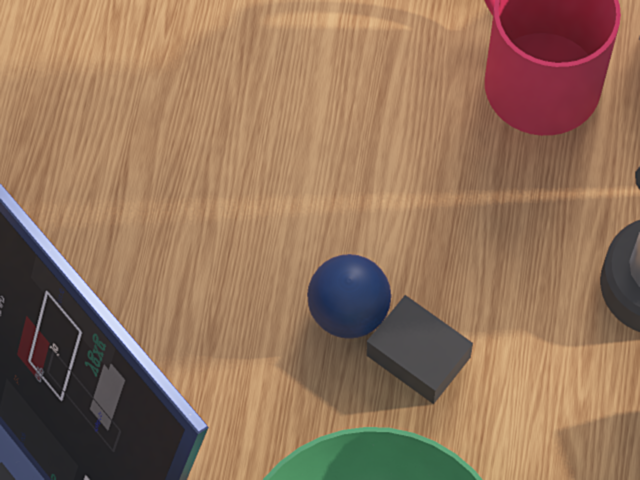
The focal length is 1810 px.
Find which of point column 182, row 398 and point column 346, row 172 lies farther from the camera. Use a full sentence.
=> From the camera's viewpoint, the farther of point column 182, row 398 and point column 346, row 172 is point column 346, row 172.
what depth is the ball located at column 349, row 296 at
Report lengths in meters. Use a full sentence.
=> The camera sees the ball located at column 349, row 296 at a depth of 1.19 m.
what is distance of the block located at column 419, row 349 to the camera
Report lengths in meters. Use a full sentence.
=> From the lens, the block located at column 419, row 349 is about 1.20 m away.
